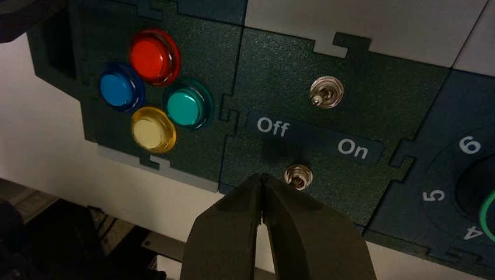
Report the depth value at the top switch near column 324, row 94. Answer: 13 cm.
Let me know whether the top switch near column 324, row 94 exceeds 4 cm in width. Yes or no? Answer: No.
Please compute the straight-line distance between the top switch near column 324, row 94 and the bottom switch near column 297, row 177. Answer: 5 cm.
